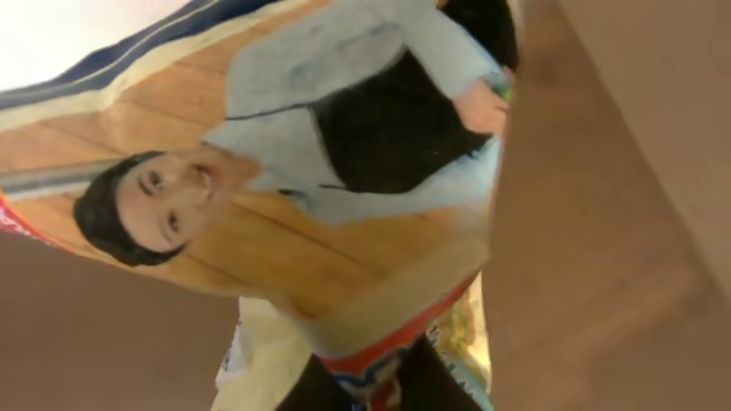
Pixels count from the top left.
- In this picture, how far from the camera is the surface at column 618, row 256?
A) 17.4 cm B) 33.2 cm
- B
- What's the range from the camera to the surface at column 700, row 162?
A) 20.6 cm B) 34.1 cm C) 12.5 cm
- B
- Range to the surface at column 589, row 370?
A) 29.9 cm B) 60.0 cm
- A
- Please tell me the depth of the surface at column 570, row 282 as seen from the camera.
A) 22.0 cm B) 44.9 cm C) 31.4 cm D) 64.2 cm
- C
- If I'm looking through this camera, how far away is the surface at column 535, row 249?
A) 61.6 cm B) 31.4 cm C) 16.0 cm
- B
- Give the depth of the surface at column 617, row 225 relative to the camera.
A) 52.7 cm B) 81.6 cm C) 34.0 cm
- C
